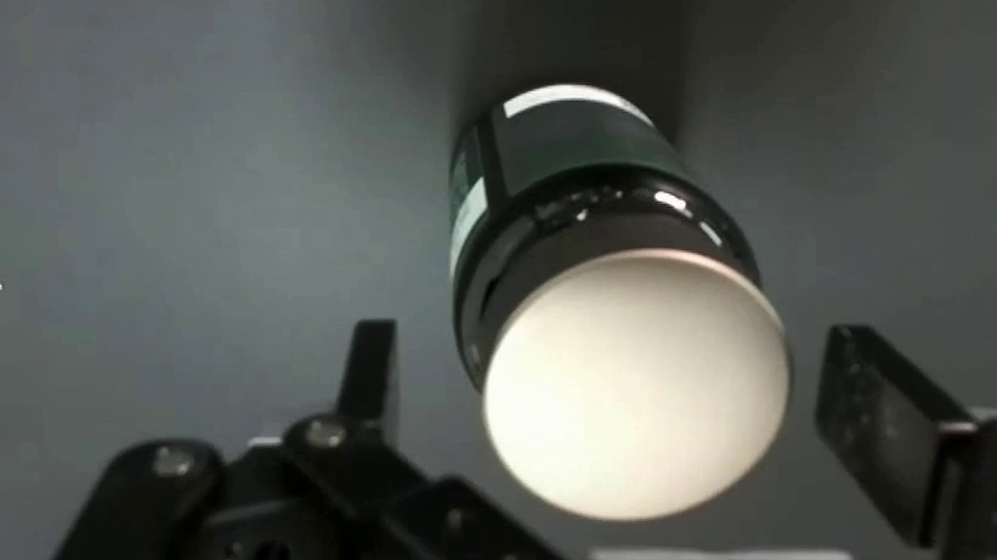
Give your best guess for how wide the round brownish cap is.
5.3 cm
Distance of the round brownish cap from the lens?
15.6 cm
